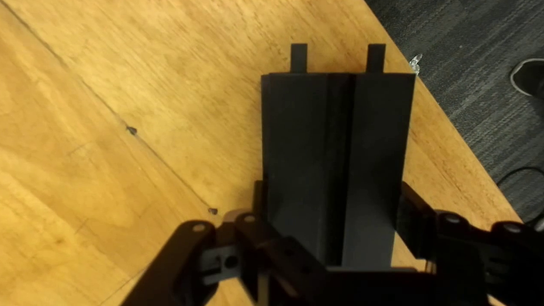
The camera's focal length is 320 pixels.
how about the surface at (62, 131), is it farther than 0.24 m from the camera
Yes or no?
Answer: No.
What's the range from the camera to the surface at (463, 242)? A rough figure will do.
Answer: 0.10 m.
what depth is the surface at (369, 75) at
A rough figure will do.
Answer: 0.14 m.
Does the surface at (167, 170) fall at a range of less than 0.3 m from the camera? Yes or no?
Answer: Yes.
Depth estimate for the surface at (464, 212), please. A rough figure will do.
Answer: 0.20 m.
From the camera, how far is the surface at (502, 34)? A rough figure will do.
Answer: 0.97 m.
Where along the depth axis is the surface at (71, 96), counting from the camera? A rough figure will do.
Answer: 0.18 m.
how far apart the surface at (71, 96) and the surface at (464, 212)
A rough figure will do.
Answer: 0.25 m.
